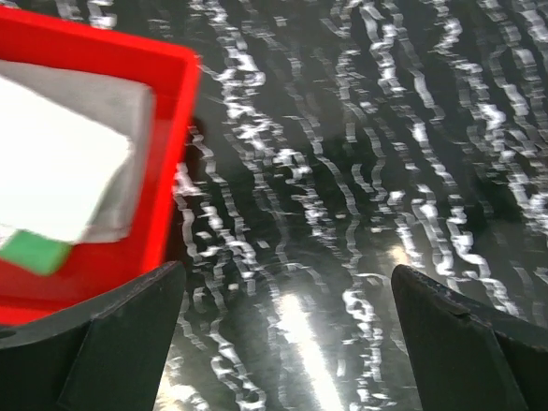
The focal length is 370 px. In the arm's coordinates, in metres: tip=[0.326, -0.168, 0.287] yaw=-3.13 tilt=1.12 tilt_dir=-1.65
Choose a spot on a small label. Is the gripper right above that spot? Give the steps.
Small label: at (3, 233)
Going straight down, the gripper lands at: (244, 303)
Error right in the image ≈ -0.222 m
Error up in the image ≈ 0.055 m
Image right, in the arm's axes = (cos(yaw), sin(yaw)) = (cos(-3.13), sin(-3.13)) = (-1.000, -0.012)
Image up, in the arm's axes = (-sin(yaw), cos(yaw)) = (0.012, -1.000)
Move = error right · image right + error up · image up = -0.222 · (-1.000, -0.012) + 0.055 · (0.012, -1.000) = (0.223, -0.052) m
Goal = tip + move = (0.326, -0.168) + (0.223, -0.052) = (0.549, -0.220) m
Distance to move = √(0.223² + (-0.052)²) = 0.229 m
Lined up (within 0.02 m)? 0.229 ≥ 0.02, so no
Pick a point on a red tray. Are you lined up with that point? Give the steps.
Red tray: at (32, 37)
Going straight down, the gripper lands at: (244, 303)
Error right in the image ≈ -0.229 m
Error up in the image ≈ 0.257 m
Image right, in the arm's axes = (cos(yaw), sin(yaw)) = (cos(-3.13), sin(-3.13)) = (-1.000, -0.012)
Image up, in the arm's axes = (-sin(yaw), cos(yaw)) = (0.012, -1.000)
Move = error right · image right + error up · image up = -0.229 · (-1.000, -0.012) + 0.257 · (0.012, -1.000) = (0.232, -0.254) m
Goal = tip + move = (0.326, -0.168) + (0.232, -0.254) = (0.558, -0.422) m
Distance to move = √(0.232² + (-0.254)²) = 0.344 m
Lined up (within 0.02 m)? 0.344 ≥ 0.02, so no
